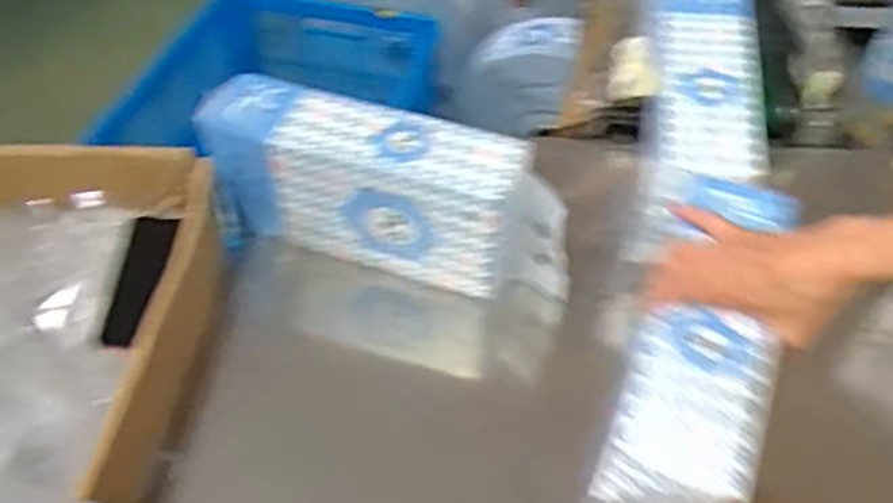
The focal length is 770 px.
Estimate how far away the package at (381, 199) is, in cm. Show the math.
Opposite edges: (193, 121), (504, 204)
True size ≈ 35.0 cm
Size in the image = √((504 - 193)² + (204 - 121)²) = 322 px
Distance from the camera = focal length × true size / size in the image = 770 × 35.0 / 322 = 83.7 cm
